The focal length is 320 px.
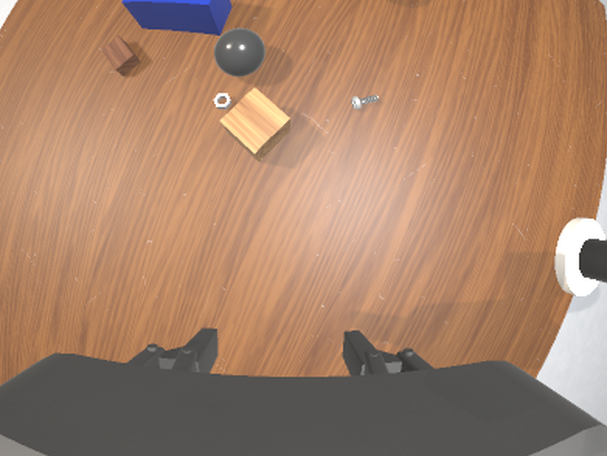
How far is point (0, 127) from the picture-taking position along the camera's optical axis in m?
0.242

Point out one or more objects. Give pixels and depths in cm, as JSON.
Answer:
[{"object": "cube", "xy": [256, 124], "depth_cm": 22.3}, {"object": "nut", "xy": [221, 96], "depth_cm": 25.3}, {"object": "block", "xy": [120, 56], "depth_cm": 23.2}, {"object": "ball", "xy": [239, 51], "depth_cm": 21.7}, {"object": "bolt", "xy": [364, 101], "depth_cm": 25.6}]

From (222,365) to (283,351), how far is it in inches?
2.27

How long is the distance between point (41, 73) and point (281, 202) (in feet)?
1.040

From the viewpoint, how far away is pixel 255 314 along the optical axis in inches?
10.43

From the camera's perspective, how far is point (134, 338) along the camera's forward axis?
260 mm

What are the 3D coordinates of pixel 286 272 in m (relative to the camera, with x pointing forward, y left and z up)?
(0.265, 0.014, -0.037)

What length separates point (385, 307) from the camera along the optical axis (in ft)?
0.887

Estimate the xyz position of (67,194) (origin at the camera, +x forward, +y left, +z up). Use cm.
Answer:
(25.2, 23.0, 3.4)

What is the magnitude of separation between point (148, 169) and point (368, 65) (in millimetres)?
219

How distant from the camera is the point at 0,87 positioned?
0.787 ft

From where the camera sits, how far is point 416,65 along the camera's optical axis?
0.265 meters

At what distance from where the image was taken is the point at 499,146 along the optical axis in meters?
0.272

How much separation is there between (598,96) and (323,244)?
1.427 ft

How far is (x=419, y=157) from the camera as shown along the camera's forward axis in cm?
26.8
